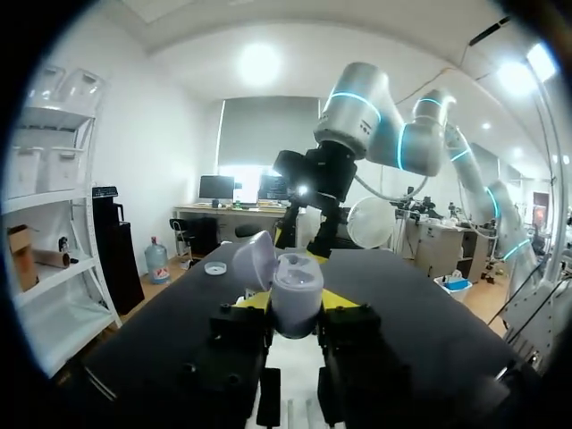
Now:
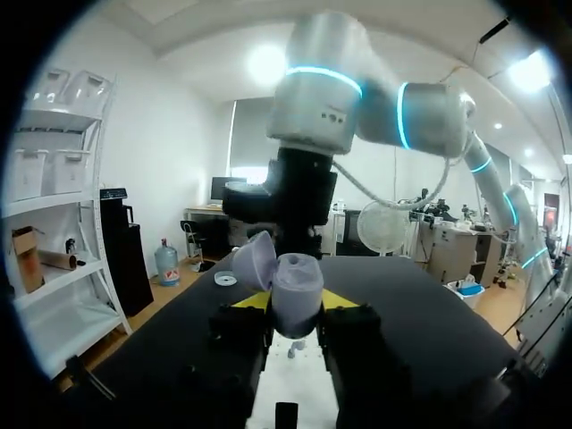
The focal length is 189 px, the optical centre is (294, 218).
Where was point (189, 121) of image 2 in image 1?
[179, 119]
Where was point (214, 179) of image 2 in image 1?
[202, 177]
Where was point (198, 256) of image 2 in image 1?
[187, 255]
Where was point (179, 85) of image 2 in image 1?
[169, 84]
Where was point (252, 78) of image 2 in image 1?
[242, 78]
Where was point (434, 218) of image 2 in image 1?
[420, 215]
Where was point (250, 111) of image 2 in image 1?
[239, 110]
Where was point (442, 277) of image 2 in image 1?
[429, 272]
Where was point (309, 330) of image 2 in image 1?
on the gripper
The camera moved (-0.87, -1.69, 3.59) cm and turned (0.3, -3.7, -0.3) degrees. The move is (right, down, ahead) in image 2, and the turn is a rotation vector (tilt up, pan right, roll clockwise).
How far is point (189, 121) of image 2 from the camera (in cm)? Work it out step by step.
Same point in image 1: (179, 119)
Lens distortion: too large to triangulate
Depth by eye ≈ 200.2 cm
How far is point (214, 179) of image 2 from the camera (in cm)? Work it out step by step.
Same point in image 1: (202, 177)
Lens distortion: too large to triangulate
Depth by eye ≈ 245.4 cm
